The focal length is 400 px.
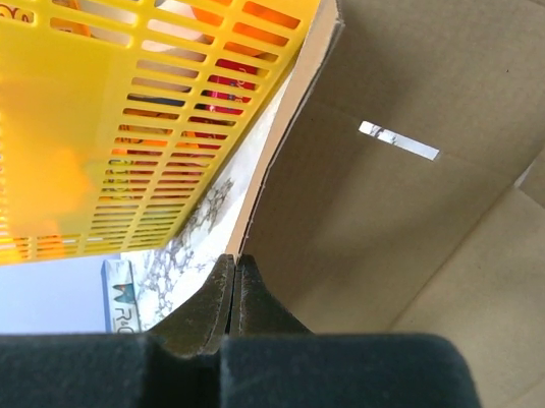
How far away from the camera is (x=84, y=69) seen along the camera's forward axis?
236 millimetres

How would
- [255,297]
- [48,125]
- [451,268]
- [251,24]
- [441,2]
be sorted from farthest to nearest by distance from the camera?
[48,125], [251,24], [451,268], [441,2], [255,297]

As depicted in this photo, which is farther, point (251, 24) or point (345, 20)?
point (251, 24)

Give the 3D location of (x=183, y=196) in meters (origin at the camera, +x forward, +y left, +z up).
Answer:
(0.416, 0.093, 0.007)

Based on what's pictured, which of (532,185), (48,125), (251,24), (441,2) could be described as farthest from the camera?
(48,125)

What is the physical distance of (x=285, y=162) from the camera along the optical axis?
0.155m

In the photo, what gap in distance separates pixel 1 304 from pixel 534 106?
0.862 meters

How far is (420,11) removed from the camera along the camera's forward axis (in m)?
0.131

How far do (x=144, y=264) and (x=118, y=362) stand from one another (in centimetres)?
66.1

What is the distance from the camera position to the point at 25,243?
0.403 m

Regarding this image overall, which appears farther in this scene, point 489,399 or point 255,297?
point 489,399

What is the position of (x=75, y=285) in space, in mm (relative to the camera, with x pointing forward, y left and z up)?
(802, 406, -168)

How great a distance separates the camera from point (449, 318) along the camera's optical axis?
180 millimetres

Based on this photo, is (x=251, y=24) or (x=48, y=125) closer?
(x=251, y=24)

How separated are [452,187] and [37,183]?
0.307m

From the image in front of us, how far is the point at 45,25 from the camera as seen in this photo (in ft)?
0.670

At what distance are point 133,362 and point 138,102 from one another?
0.266m

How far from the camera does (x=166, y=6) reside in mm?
225

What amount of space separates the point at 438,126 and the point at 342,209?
0.049 metres

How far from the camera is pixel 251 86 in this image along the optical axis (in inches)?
11.97

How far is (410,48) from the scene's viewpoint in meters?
0.137

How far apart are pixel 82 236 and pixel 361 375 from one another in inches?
17.65

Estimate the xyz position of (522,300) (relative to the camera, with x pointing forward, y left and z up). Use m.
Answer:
(0.152, -0.093, -0.036)
